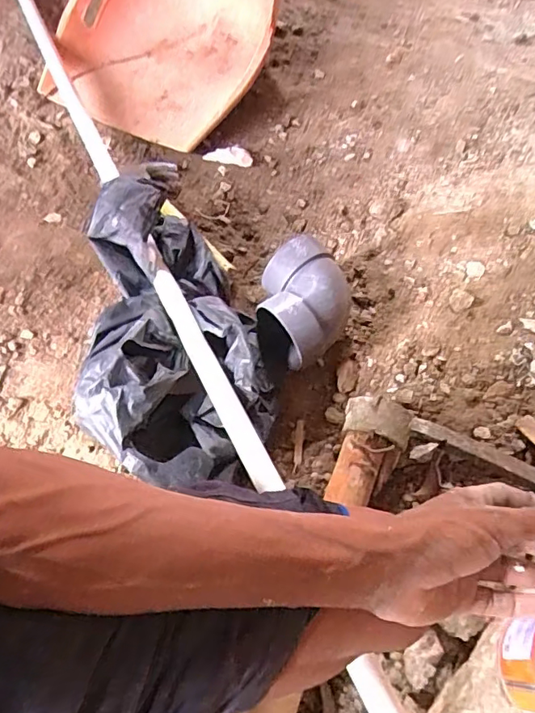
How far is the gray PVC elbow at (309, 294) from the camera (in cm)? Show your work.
Edges: (303, 234), (303, 369)
Physical span: about 16.9 cm
Apparent span = 369 - 234 = 135 px
Focal length: about 530 px
Depth = focal length * physical span / apparent span = 530 * 16.9 / 135 = 66.3 cm
